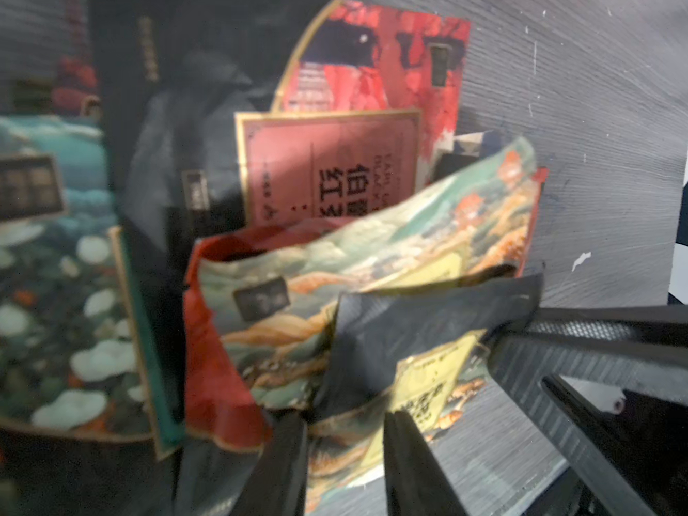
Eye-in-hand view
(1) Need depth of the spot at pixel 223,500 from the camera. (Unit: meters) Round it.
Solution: It's 0.09 meters away.
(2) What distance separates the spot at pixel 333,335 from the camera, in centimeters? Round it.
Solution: The spot at pixel 333,335 sits about 9 centimeters away.
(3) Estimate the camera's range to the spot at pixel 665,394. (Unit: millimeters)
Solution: 89 millimeters.
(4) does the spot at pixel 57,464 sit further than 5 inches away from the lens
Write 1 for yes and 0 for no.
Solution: 0
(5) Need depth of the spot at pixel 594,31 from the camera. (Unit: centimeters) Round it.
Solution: Estimated at 23 centimeters.
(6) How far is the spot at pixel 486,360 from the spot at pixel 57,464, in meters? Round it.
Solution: Approximately 0.12 meters.
